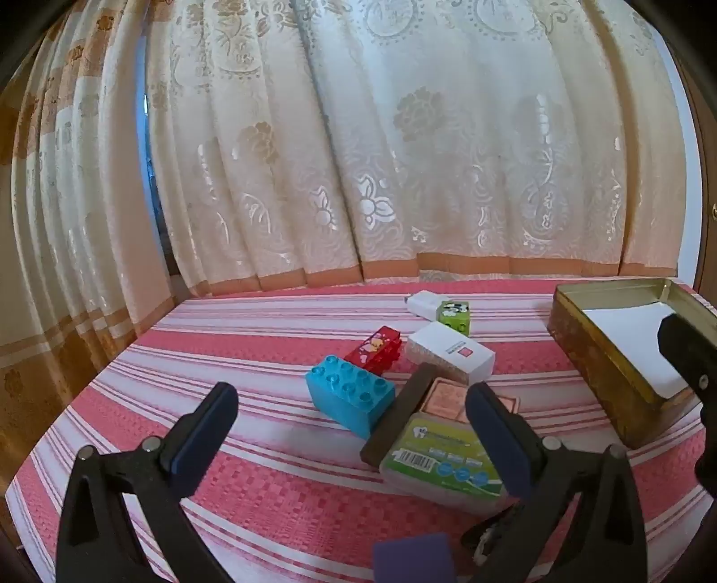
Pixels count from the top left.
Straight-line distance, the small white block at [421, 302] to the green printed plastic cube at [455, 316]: 64 millimetres.
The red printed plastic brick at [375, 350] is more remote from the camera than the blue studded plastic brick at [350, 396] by 53 millimetres.
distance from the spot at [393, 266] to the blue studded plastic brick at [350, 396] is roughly 278 millimetres
